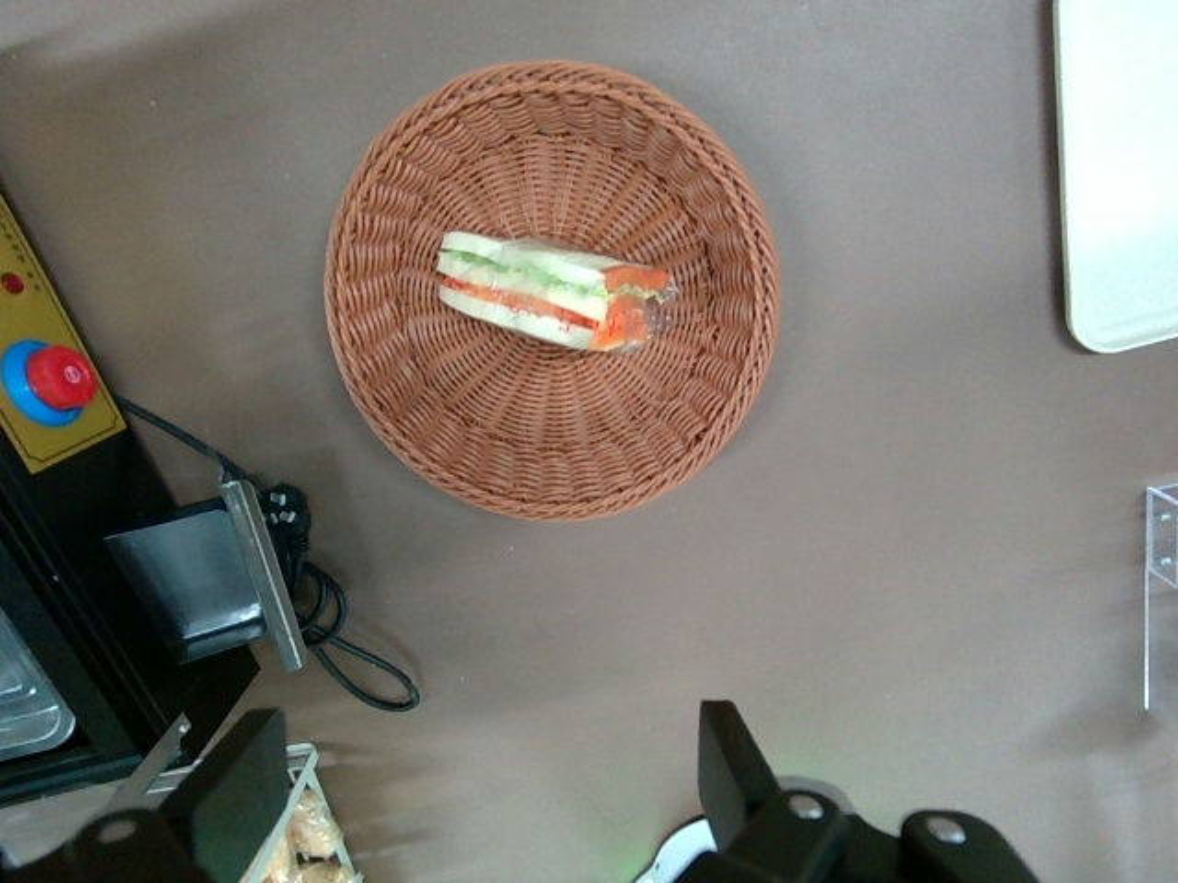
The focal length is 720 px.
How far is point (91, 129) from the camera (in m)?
0.481
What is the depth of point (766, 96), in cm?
46.9
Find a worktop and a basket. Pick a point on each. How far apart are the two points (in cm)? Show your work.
Worktop: at (884, 554), depth ≈ 57.7 cm
Basket: at (553, 444), depth ≈ 53.6 cm
Offset in the image plane ≈ 28.0 cm
Depth offset = 57.7 - 53.6 = 4.1 cm
Total distance = √(offset in the image plane² + depth offset²) = √(28.0² + 4.1²) = 28.3 cm
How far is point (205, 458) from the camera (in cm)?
55.0
